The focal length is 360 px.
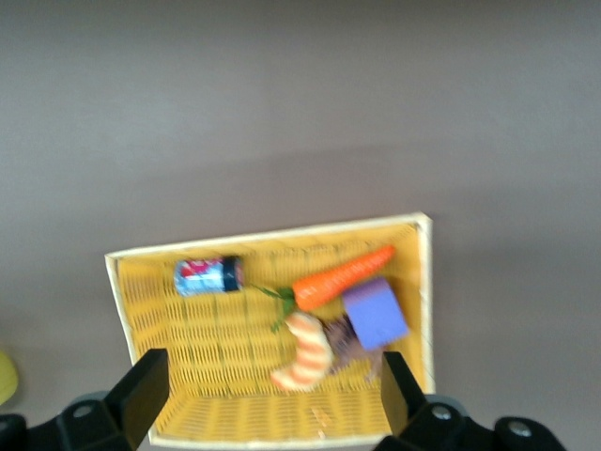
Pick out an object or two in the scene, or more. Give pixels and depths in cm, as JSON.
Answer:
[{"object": "yellow basket", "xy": [217, 377], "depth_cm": 53.7}]

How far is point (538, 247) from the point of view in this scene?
0.472 m

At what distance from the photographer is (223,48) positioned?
45.2cm

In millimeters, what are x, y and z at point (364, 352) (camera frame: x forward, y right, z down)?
(484, 83, 168)

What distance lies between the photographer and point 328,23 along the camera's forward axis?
17.27 inches

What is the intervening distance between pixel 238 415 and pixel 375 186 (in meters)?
0.378

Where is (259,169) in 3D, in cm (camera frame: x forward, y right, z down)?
(47.6, -5.6, -7.5)

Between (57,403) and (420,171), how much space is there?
2.120 ft

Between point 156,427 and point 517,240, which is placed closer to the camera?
point 517,240

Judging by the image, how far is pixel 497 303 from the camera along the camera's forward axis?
1.605 feet

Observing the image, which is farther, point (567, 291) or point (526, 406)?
point (526, 406)

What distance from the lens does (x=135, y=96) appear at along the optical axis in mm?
469

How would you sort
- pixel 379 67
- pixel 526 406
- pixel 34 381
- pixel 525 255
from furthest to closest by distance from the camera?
1. pixel 34 381
2. pixel 526 406
3. pixel 525 255
4. pixel 379 67

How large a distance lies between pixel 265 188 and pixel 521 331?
15.74 inches

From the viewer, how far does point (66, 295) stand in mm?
530

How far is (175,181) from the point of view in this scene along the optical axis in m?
0.487

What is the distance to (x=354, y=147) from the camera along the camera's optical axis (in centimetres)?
46.3

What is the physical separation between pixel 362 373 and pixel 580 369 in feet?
0.983
